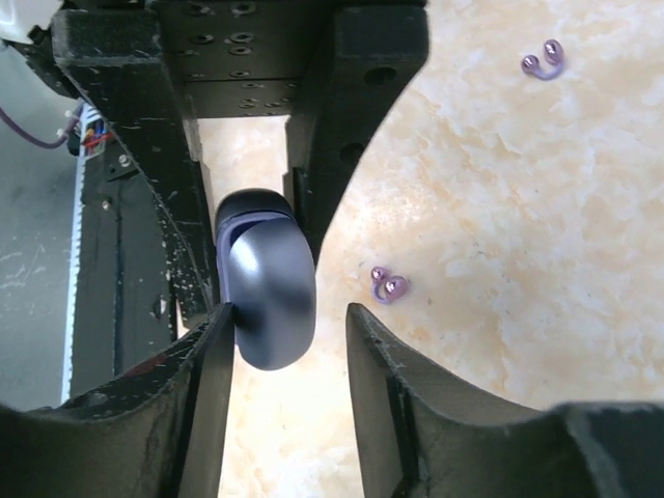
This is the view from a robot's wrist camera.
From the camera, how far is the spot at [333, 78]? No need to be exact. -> 4in
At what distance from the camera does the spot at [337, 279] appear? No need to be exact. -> 14in
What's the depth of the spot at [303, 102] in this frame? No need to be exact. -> 5in
